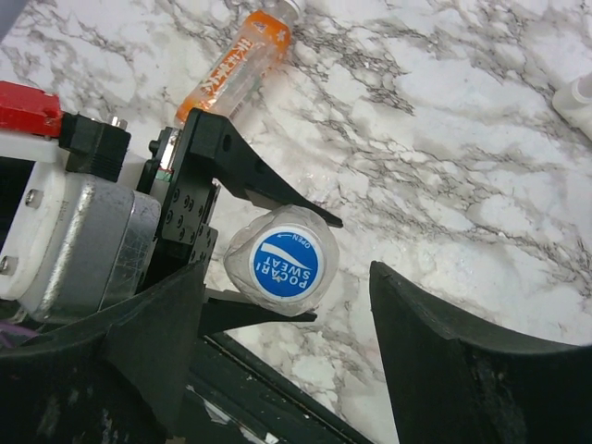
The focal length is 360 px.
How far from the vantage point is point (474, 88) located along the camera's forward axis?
471mm

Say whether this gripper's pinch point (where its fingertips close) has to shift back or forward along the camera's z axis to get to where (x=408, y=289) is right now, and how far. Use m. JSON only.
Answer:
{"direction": "back", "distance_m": 0.039}

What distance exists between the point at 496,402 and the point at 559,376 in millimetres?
15

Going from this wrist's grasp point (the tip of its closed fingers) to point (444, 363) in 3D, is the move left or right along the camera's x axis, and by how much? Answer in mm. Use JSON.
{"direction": "right", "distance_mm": 34}

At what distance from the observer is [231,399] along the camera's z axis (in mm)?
475

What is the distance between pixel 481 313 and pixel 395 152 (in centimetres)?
23.3

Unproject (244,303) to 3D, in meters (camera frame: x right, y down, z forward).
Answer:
(-0.030, 0.044, 0.201)

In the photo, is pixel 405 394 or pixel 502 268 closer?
pixel 405 394

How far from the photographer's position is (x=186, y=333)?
126 mm

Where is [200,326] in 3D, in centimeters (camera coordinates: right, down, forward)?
(-4.9, 5.1, 18.2)

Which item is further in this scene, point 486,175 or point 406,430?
point 486,175

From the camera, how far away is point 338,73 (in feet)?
1.593

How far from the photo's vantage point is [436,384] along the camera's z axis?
7.5cm

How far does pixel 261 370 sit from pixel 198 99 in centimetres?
35.1

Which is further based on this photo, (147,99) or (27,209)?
(147,99)

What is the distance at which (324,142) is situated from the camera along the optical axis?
482mm

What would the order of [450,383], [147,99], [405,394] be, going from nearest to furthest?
[450,383]
[405,394]
[147,99]

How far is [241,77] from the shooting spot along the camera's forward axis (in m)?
0.437

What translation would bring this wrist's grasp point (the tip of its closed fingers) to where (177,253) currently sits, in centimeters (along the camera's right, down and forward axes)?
(-6.0, -0.4, 4.8)

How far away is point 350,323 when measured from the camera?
0.469m

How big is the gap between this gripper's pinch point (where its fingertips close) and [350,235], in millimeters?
333

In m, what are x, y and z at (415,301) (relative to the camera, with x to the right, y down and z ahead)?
(0.032, 0.021, 0.099)

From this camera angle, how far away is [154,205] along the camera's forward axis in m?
0.111

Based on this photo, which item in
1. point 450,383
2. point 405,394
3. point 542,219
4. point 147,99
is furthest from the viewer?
point 147,99

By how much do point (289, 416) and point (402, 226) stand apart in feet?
0.946

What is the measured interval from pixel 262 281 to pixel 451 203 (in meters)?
0.393

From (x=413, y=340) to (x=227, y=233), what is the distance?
1.366 ft
